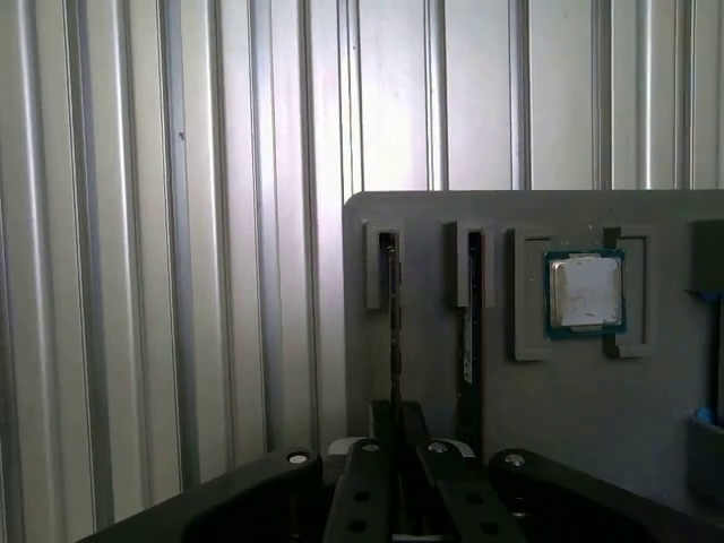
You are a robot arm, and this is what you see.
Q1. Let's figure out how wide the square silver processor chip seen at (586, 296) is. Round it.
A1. Approx. 3 centimeters

